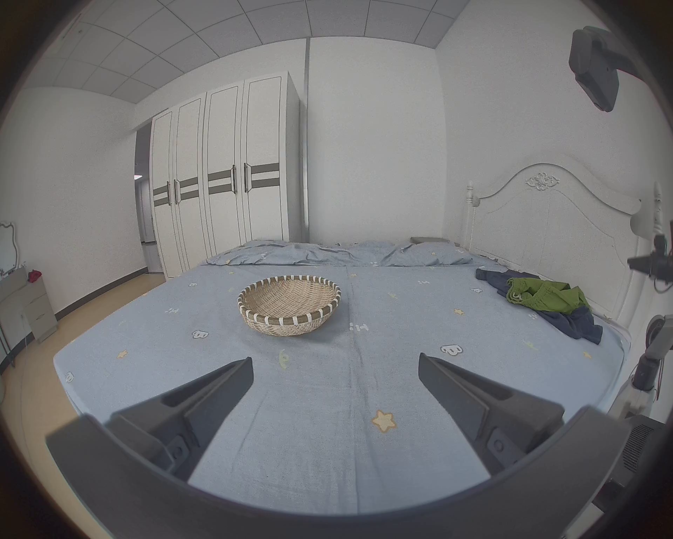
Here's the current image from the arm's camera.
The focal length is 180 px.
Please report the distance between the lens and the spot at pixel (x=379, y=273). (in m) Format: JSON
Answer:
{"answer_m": 0.827}
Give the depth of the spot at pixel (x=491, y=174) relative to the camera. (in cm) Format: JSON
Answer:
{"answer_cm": 99.3}
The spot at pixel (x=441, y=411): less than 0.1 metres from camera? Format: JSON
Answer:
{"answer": false}
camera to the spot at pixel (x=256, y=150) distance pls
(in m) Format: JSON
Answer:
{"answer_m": 1.222}
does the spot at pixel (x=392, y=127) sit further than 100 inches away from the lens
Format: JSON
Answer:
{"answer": false}
